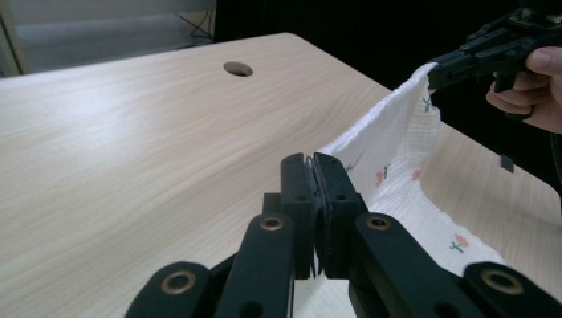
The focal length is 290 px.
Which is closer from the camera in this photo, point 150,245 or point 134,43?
point 150,245

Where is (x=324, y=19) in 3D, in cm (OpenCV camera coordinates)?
(17.8, -58.4, 119.4)

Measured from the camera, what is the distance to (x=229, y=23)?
1329 millimetres

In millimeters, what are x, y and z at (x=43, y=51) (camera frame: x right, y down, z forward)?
(-1179, -536, 1413)

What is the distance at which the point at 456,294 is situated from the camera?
0.152 ft

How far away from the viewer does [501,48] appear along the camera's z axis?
263 mm

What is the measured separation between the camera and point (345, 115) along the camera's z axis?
18.07 inches

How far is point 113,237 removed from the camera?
22.7cm

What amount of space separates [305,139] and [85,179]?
0.25m

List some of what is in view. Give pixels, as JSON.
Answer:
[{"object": "cloth", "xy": [399, 174]}]

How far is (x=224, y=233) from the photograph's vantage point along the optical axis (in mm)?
255

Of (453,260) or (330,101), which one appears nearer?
(453,260)

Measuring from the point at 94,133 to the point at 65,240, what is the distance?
0.12 meters

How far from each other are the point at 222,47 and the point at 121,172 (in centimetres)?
32.7

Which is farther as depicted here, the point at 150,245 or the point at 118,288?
the point at 150,245

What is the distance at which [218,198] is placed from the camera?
0.922 ft

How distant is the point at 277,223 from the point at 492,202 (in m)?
0.45

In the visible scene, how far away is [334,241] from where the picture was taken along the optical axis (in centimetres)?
7.4
